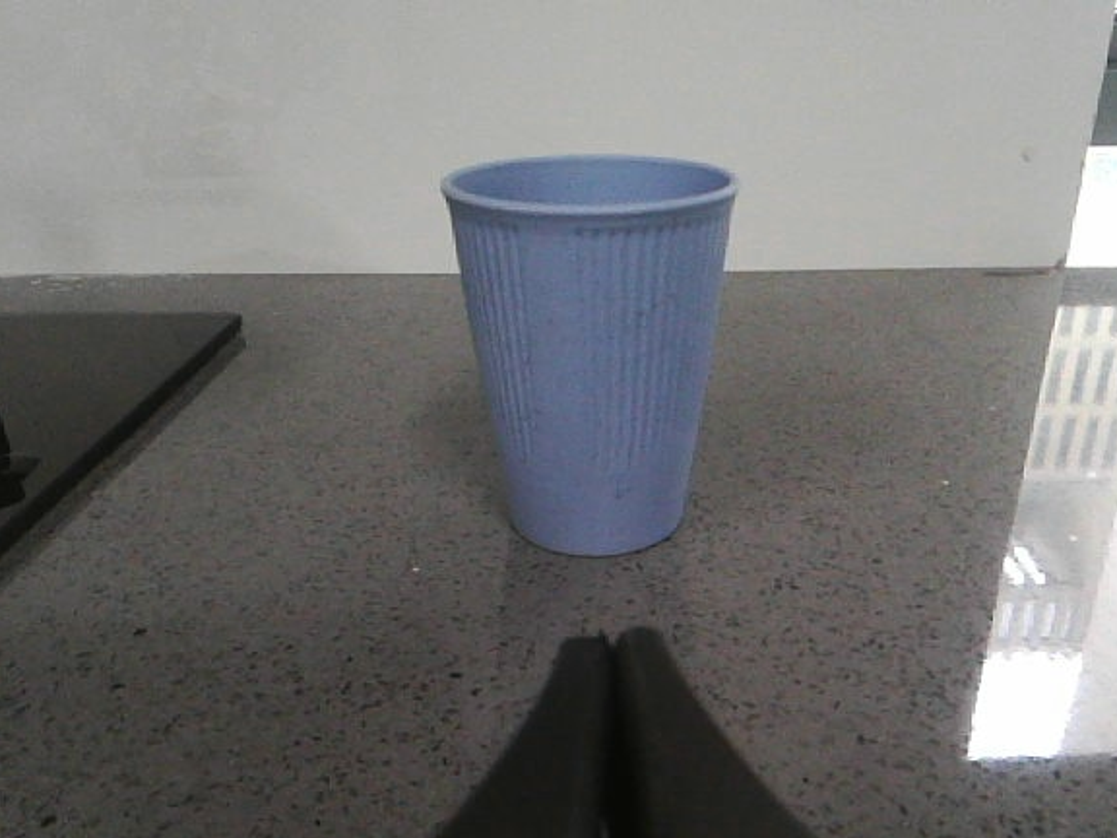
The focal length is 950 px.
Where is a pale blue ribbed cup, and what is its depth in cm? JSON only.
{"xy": [592, 350], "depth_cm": 24.3}
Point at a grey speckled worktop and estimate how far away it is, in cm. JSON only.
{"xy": [867, 584], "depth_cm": 27.6}
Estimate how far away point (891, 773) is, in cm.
21.1
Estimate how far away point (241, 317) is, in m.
0.465
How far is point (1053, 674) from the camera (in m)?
0.242
